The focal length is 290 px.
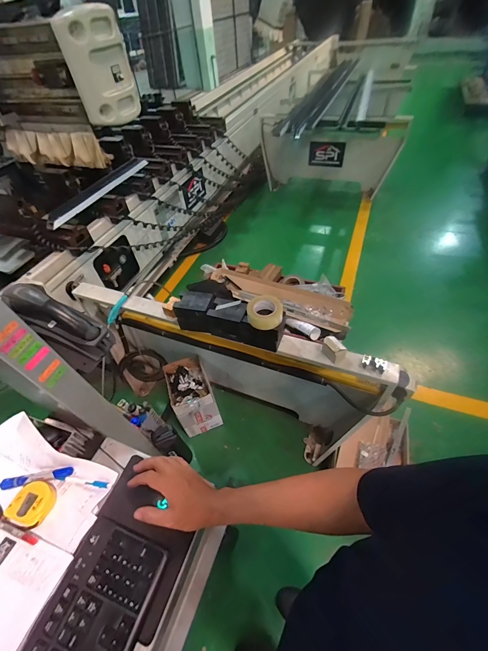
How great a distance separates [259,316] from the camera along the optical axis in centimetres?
103.6

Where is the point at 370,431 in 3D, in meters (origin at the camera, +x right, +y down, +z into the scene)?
(0.629, 0.525, 1.443)

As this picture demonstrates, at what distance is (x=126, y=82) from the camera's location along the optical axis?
1563mm

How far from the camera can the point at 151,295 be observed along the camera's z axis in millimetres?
2526

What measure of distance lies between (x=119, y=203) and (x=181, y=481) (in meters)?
1.862

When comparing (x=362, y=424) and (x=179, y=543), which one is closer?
(x=179, y=543)

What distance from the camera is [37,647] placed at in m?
0.417

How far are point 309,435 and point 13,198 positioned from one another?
2157mm

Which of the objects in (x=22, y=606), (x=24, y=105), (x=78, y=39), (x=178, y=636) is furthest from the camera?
(x=24, y=105)

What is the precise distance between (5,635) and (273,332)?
88.4cm

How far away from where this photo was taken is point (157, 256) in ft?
8.250

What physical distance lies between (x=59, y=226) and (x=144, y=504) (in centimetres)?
162.1

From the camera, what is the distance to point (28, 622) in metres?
0.430

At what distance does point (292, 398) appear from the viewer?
5.020 feet

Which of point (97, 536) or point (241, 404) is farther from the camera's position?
point (241, 404)

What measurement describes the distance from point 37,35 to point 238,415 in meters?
2.070

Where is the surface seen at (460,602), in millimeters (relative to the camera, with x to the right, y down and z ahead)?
(351, 449, 471)

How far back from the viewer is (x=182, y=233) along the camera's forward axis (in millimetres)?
2728

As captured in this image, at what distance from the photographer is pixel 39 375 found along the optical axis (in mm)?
493

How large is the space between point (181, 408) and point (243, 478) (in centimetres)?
57.3

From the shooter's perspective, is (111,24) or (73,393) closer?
(73,393)

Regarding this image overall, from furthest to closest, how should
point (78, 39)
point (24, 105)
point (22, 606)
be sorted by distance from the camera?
point (24, 105) → point (78, 39) → point (22, 606)

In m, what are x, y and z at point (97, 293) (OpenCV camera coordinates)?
(-0.775, -0.170, 1.530)
